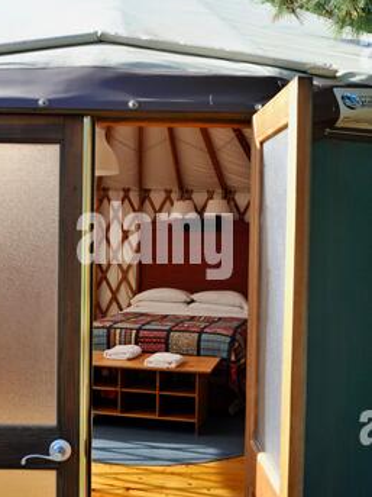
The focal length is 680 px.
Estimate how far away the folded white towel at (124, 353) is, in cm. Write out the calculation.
Edges: (103, 353), (141, 352)
Physical size ≈ 26.6 cm
Size in the image = sqrt((141 - 103)^2 + (353 - 352)^2) = 38 px
Distance from the camera = focal length * physical size / size in the image = 680 * 26.6 / 38 = 476.0 cm
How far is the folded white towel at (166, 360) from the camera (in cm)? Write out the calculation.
Edges: (144, 360), (183, 360)
Physical size ≈ 25.4 cm
Size in the image = 183 - 144 = 39 px
Distance from the camera = focal length * physical size / size in the image = 680 * 25.4 / 39 = 442.9 cm
